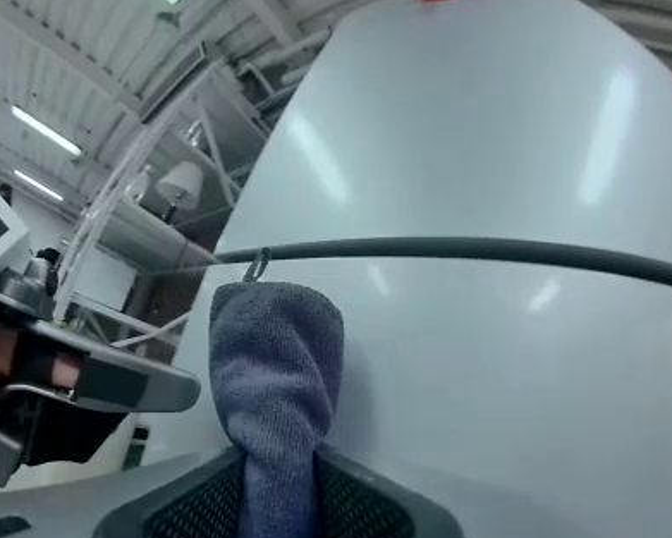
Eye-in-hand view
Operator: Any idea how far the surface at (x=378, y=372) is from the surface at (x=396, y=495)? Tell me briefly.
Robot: Straight line: 7.8 cm.
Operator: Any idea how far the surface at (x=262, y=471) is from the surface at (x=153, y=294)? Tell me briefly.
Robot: Straight line: 199.2 cm.
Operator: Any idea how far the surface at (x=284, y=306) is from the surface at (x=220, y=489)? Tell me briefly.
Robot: Straight line: 7.5 cm.
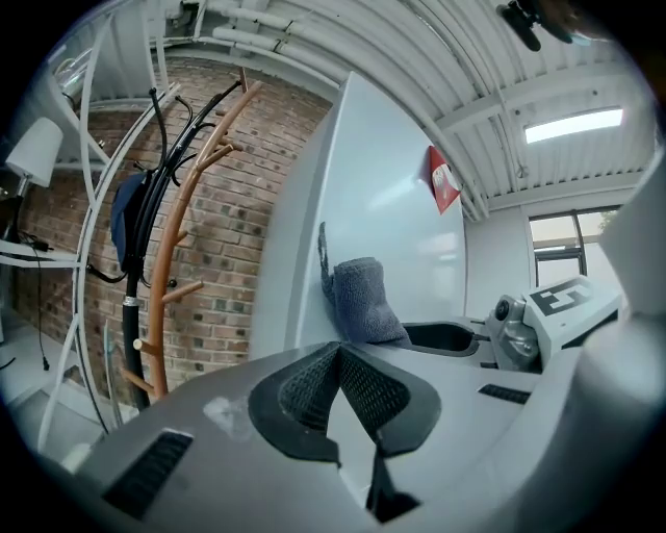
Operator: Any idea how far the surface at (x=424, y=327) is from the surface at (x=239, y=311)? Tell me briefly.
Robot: Straight line: 69.9 cm.
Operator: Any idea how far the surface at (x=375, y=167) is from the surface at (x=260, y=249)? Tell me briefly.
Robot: Straight line: 62.5 cm.
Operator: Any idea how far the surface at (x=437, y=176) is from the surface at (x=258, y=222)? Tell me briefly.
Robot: Straight line: 69.6 cm.
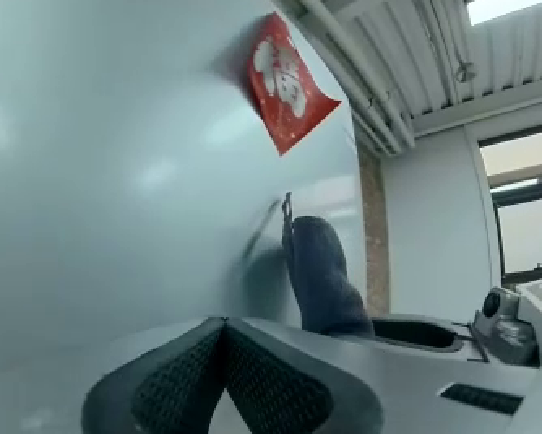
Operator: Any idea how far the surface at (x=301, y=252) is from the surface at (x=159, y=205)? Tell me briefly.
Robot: Straight line: 9.3 cm.
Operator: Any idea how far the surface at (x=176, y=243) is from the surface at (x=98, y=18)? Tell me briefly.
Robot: Straight line: 15.1 cm.
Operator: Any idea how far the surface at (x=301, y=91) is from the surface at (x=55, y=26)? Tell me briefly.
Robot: Straight line: 23.9 cm.
